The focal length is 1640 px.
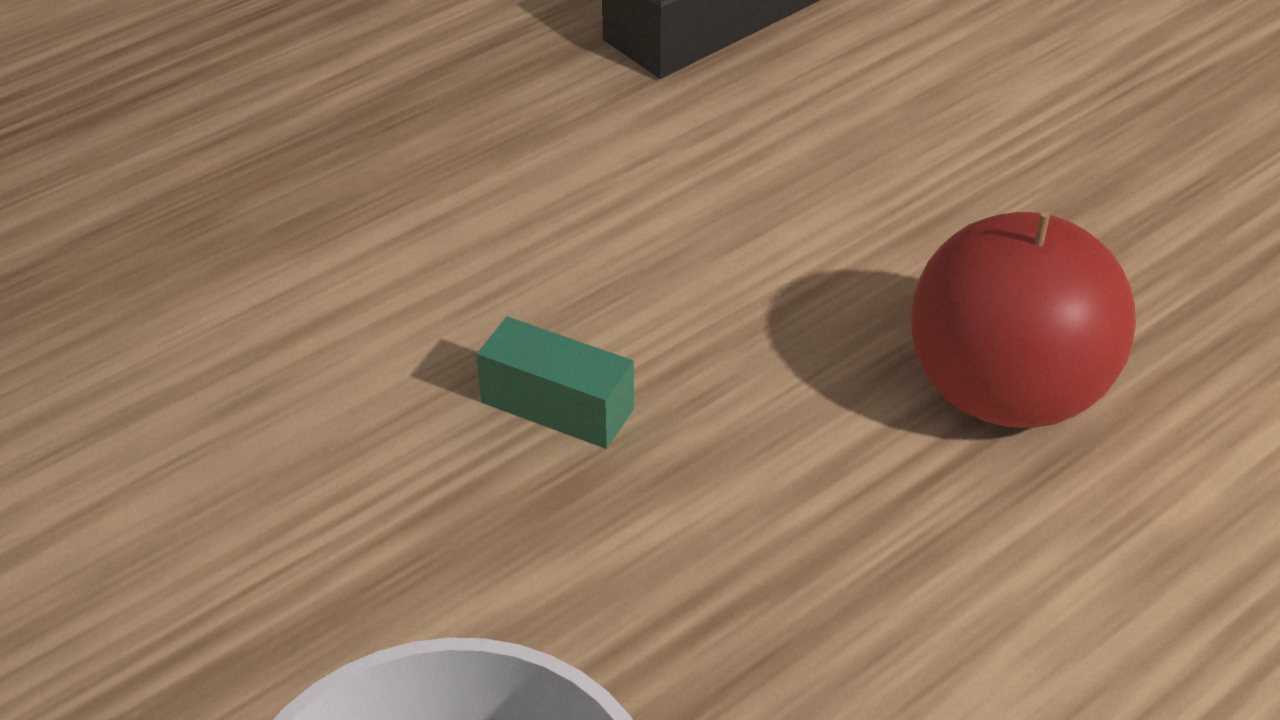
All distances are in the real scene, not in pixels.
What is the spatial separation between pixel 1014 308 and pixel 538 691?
0.179 m

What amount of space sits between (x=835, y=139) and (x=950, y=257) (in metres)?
0.128

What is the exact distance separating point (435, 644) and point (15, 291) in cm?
25.6

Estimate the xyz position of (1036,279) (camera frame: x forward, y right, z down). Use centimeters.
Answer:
(43.4, 10.5, -2.1)

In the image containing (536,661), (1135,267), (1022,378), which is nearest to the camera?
(536,661)

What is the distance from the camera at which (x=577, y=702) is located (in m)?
0.320

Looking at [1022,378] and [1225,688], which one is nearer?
[1225,688]

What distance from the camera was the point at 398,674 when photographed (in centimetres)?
32.4

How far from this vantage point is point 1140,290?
0.512 meters

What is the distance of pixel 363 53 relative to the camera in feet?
1.984

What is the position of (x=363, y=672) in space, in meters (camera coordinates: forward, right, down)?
(0.320, -0.054, 0.061)

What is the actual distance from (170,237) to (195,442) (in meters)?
0.093

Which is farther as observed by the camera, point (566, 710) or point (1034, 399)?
point (1034, 399)

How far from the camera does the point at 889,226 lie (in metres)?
0.534

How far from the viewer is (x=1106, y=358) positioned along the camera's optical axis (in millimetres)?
439

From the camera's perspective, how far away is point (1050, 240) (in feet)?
1.452

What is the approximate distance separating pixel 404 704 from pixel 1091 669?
0.181 meters

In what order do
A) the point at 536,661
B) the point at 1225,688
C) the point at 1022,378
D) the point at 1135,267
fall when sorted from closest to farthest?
1. the point at 536,661
2. the point at 1225,688
3. the point at 1022,378
4. the point at 1135,267

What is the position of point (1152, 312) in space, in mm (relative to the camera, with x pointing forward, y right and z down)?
(505, 158, -15)

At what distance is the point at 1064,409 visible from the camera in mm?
446

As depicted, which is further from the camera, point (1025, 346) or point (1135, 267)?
point (1135, 267)

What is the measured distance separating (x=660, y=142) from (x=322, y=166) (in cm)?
11.6

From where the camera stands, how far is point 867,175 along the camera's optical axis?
1.815ft
